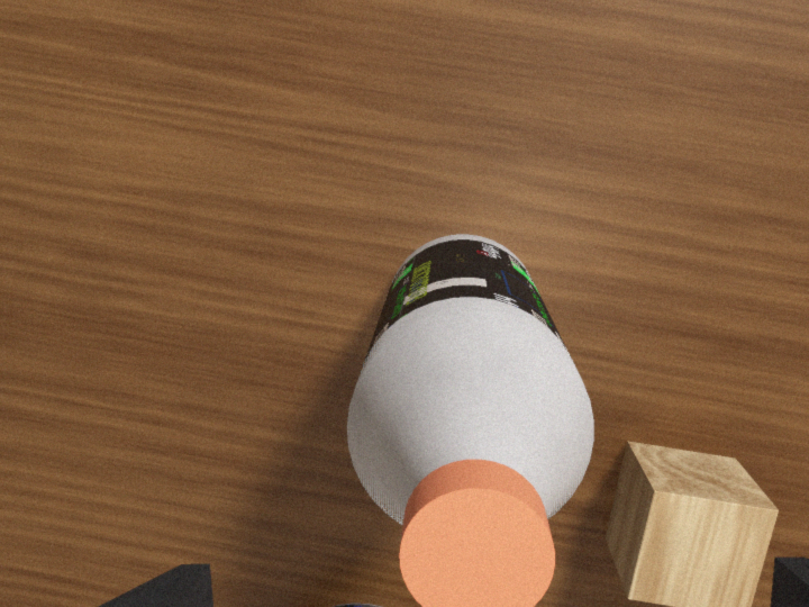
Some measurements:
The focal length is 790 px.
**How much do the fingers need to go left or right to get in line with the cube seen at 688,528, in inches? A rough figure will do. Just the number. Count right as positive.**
4

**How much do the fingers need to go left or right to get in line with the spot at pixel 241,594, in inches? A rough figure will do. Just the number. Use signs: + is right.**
-4

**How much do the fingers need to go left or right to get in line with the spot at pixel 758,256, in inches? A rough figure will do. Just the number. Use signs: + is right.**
5

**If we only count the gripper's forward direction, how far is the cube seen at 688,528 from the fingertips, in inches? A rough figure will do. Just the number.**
7

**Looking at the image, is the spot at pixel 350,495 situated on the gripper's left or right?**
left

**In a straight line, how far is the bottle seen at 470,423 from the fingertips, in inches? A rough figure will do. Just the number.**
2

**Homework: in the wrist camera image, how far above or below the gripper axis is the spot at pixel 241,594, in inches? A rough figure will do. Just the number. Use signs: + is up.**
-6

